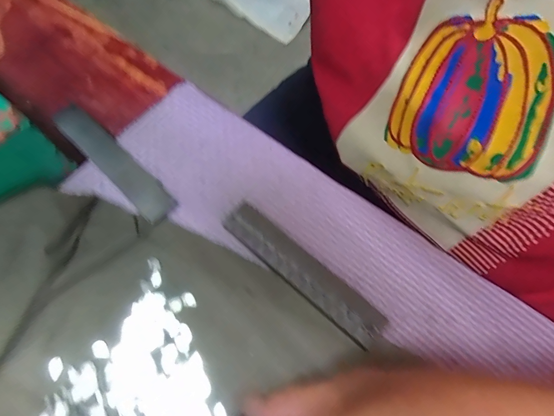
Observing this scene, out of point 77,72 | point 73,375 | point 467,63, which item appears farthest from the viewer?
point 77,72

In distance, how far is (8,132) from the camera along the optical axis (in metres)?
0.168

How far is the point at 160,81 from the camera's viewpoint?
0.253 metres

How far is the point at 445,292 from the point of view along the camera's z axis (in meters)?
0.196

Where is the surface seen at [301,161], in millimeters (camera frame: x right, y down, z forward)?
(15, -28, 222)

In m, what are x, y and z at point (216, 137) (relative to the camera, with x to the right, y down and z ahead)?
(-0.037, -0.043, 0.225)

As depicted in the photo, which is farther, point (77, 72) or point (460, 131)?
point (77, 72)

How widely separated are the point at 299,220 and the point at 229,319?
0.067m

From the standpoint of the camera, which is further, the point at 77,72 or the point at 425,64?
the point at 77,72

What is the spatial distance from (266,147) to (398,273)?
10.6cm

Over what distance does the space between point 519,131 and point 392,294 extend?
0.347 feet

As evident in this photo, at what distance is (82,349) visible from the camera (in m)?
0.175

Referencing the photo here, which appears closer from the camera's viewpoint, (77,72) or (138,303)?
(138,303)

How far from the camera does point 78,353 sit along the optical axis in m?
0.174

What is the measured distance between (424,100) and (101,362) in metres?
0.228

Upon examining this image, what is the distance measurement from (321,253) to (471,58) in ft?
0.435

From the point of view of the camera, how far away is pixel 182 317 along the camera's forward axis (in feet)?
0.598

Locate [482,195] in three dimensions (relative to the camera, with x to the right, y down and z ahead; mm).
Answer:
(118, -7, 209)

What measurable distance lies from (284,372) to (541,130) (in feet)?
0.561

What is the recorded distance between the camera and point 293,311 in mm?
188

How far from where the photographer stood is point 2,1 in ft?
0.893

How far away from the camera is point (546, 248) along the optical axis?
201 millimetres

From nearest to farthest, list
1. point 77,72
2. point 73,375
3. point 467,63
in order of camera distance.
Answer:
point 73,375, point 467,63, point 77,72
